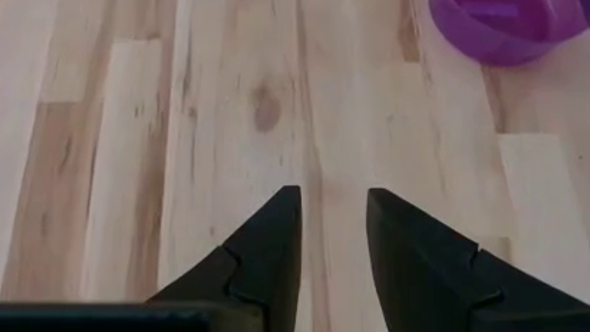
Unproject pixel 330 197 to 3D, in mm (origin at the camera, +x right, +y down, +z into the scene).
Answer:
(23, 20, 298)

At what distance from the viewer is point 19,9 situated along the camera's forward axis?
0.34 meters

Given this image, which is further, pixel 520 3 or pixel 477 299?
pixel 520 3

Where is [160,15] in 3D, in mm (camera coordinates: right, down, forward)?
(-101, -112, 339)

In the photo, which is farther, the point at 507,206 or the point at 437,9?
the point at 437,9

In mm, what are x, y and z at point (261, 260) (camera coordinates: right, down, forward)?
(-5, 14, 71)

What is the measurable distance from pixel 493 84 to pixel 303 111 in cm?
14.0

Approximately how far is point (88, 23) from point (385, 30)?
0.722 feet

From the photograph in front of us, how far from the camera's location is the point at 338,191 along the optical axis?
0.30 metres

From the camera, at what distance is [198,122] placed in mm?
311

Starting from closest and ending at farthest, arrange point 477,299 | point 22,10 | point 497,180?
point 477,299
point 497,180
point 22,10

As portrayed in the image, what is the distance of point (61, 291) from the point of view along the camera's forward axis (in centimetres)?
27.1

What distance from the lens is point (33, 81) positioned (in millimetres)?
316

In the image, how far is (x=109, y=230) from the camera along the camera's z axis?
284 millimetres

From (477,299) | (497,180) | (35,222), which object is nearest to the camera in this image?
(477,299)

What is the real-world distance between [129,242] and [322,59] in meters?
0.18

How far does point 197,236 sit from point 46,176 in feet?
0.34

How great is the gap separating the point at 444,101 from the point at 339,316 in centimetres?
16.3

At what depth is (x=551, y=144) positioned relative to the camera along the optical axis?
31.7cm

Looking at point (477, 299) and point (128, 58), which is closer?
point (477, 299)

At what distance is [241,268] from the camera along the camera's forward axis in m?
0.07

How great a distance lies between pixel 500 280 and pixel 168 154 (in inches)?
10.36

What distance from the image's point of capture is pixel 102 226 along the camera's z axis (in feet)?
0.94
